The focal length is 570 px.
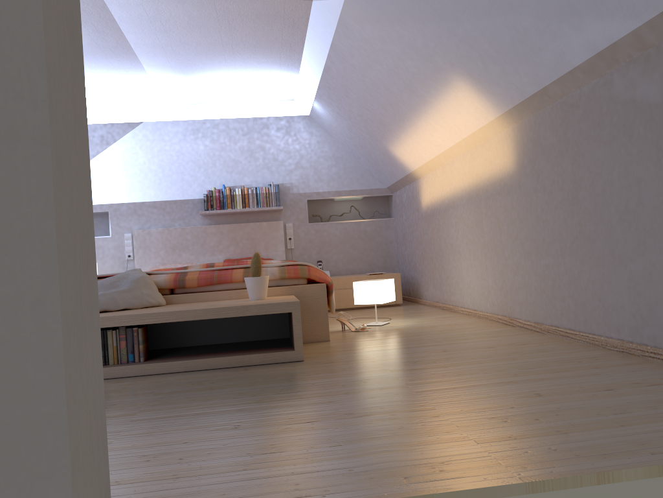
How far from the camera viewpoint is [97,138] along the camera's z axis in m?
6.37

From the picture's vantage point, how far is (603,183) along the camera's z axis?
2624 millimetres

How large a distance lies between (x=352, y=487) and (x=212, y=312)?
1.75m

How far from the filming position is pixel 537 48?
9.06 feet

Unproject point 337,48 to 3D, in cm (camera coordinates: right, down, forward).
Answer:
(4, -158, 452)

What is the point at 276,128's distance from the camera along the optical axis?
6.62 metres

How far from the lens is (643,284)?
7.87ft

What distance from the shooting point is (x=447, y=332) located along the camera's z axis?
3.56 m

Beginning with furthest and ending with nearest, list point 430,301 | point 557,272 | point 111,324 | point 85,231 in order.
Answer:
point 430,301 → point 557,272 → point 111,324 → point 85,231

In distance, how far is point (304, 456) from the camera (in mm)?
1473

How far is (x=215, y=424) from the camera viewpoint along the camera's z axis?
184 cm

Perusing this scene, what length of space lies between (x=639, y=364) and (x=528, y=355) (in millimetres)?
484

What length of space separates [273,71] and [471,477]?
496 cm

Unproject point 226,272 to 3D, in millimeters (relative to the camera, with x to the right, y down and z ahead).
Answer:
(-667, 150, 3641)

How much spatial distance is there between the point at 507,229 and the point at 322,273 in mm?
1224

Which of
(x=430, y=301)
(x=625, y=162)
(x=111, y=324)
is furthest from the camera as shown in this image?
(x=430, y=301)

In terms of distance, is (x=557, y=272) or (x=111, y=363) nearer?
(x=111, y=363)

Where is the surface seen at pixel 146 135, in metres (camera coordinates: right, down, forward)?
(-2.08, -1.27, 6.44)

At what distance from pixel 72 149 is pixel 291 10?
3628 mm

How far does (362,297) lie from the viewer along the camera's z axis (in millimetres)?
4206

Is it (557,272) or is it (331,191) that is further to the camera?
(331,191)

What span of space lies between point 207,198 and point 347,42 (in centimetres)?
269

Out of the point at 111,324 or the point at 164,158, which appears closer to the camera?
the point at 111,324
